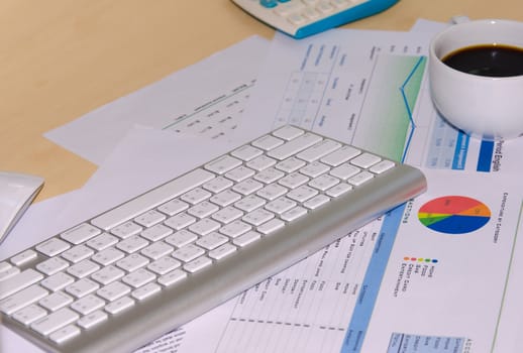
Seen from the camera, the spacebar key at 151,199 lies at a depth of 41.1 inches.
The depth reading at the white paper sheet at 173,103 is 46.8 inches.
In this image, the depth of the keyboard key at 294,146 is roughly 42.7 inches.
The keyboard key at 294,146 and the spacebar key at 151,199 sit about 4.4 inches from each other.
